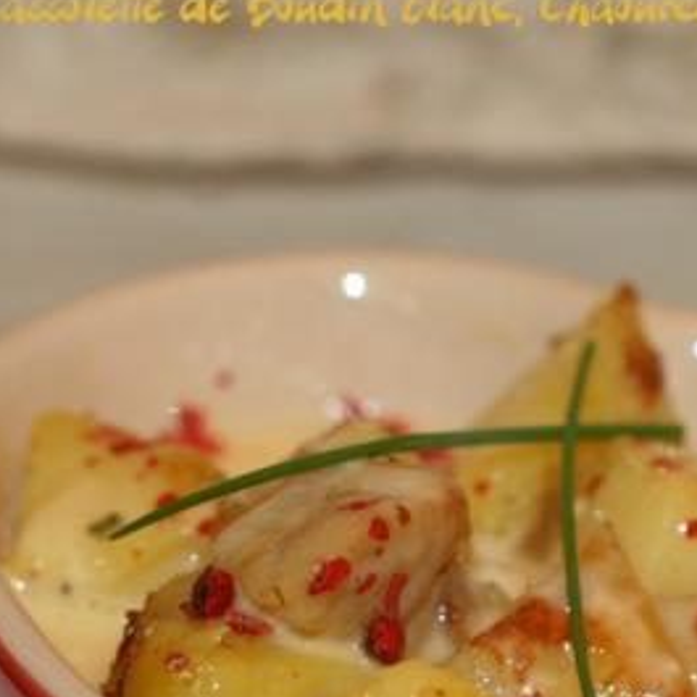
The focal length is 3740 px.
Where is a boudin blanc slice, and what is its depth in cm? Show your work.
Pixel: (348, 545)
Endpoints: (216, 566), (466, 519)
Size in the image = sqrt((466 - 216)^2 + (566 - 519)^2) = 254 px
Actual size ≈ 1.9 cm
Depth = focal length * actual size / size in the image = 3740 * 1.9 / 254 = 28.0 cm
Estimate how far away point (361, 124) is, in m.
0.413
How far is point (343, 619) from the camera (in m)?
0.274
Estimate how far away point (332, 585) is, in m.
0.271
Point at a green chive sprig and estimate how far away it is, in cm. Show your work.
Pixel: (393, 451)
Endpoints: (93, 529), (677, 424)
Size in the image = sqrt((677 - 93)^2 + (529 - 424)^2) = 593 px
Actual size ≈ 4.6 cm
Depth = focal length * actual size / size in the image = 3740 * 4.6 / 593 = 29.0 cm
